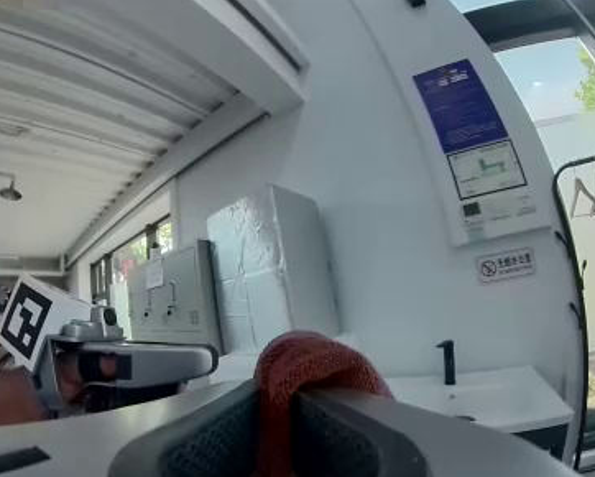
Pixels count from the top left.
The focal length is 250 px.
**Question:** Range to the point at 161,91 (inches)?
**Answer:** 53.6in

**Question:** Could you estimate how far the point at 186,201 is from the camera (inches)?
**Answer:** 76.8in

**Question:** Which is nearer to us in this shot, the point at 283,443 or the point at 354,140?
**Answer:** the point at 283,443

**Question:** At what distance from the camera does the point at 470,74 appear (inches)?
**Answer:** 37.2in

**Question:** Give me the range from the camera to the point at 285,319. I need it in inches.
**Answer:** 34.0in

